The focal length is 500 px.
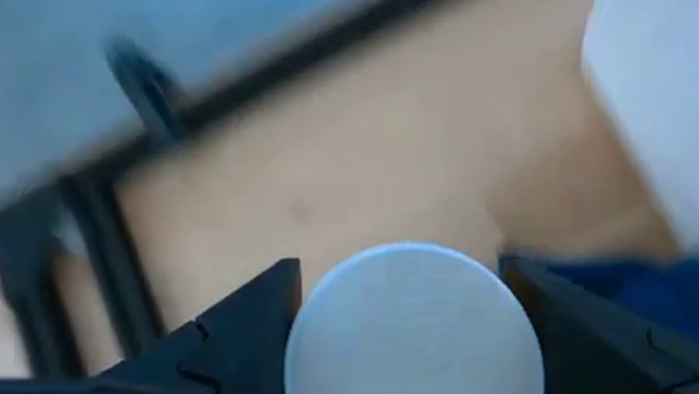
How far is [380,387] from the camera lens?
0.083 meters

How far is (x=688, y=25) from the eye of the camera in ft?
0.551

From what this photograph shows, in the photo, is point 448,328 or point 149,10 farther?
point 149,10

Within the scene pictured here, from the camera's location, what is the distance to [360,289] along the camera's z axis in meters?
0.084

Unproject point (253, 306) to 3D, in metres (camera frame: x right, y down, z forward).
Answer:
(-0.015, 0.018, 0.080)

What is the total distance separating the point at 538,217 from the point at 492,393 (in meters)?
0.200

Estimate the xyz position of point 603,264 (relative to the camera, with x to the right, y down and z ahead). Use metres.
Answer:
(0.122, 0.032, 0.242)

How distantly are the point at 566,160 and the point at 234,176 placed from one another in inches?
7.39

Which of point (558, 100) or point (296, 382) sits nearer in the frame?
point (296, 382)

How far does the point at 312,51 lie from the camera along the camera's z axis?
301mm

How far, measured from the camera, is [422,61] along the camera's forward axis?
293mm

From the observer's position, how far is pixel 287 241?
0.288 m

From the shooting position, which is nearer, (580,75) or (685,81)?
(685,81)

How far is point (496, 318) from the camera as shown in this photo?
0.273ft

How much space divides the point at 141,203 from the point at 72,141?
1.143 metres

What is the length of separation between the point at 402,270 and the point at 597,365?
0.032m

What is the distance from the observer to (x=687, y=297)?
21.4cm

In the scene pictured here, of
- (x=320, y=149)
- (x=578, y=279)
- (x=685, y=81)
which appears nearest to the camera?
(x=685, y=81)

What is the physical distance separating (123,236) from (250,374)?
10.16 inches

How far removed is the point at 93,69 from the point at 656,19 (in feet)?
4.581

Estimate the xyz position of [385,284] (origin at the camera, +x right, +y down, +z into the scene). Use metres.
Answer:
(0.006, 0.015, 0.084)

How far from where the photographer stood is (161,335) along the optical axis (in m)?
0.288

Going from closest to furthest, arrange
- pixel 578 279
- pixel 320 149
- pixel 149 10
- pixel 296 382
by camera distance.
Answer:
pixel 296 382, pixel 578 279, pixel 320 149, pixel 149 10
